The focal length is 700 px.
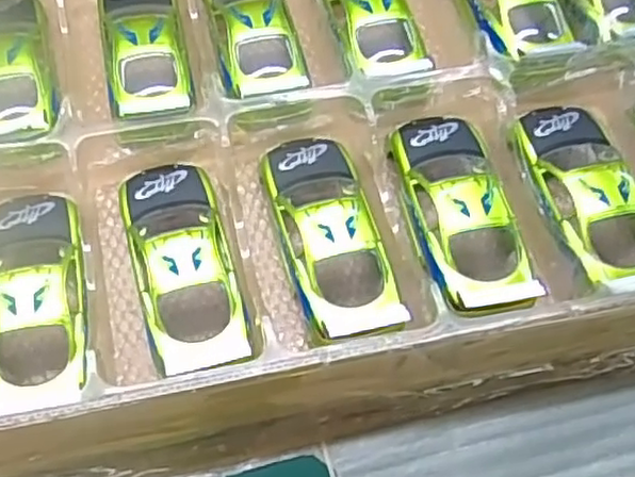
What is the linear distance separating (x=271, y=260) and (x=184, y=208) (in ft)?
0.184

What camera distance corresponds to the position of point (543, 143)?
0.409 m

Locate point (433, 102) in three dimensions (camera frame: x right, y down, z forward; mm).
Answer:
(71, -85, 446)

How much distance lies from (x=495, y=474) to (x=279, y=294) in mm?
141

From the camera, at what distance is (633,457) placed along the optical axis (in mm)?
357

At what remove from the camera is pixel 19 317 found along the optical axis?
318 millimetres

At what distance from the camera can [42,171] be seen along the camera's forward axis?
1.305 ft

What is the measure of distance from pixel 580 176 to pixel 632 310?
0.272 ft

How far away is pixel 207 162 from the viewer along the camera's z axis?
1.343 ft

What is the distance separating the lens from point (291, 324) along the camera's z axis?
1.210 feet

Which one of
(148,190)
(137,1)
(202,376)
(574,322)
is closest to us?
(202,376)

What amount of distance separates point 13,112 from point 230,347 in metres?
0.191

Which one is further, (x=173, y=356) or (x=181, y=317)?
(x=181, y=317)

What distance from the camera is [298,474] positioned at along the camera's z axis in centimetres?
34.0

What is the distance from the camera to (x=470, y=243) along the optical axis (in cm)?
39.8

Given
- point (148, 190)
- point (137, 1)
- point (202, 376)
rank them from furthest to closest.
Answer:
point (137, 1), point (148, 190), point (202, 376)

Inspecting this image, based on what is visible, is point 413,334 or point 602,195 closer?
point 413,334

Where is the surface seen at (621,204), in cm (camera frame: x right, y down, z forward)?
(15.8, -1.7, 37.8)

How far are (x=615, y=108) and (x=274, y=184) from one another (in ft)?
0.703

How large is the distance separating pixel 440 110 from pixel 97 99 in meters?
0.215

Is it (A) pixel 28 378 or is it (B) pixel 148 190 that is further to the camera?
(B) pixel 148 190

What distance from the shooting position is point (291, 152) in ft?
1.294

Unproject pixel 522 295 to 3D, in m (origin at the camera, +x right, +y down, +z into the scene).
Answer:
(0.100, 0.028, 0.352)
